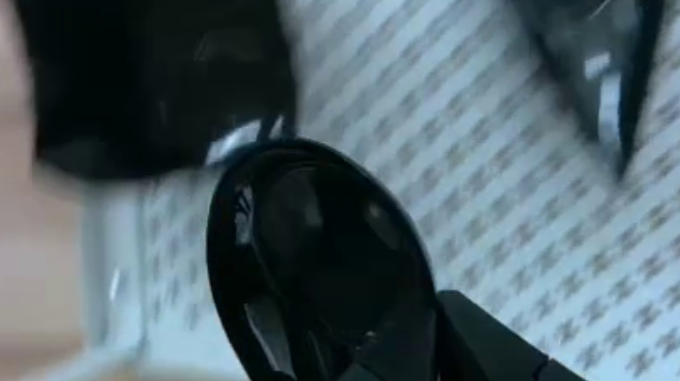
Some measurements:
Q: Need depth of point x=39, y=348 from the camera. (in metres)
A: 0.242 metres
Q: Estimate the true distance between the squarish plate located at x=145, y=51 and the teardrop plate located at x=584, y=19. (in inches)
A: 5.4 inches
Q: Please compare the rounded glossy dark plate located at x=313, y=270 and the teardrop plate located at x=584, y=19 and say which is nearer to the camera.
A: the rounded glossy dark plate
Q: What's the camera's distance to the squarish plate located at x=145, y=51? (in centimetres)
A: 19.0 centimetres
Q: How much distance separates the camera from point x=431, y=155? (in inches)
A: 7.1 inches
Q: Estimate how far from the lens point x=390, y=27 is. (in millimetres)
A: 184 millimetres
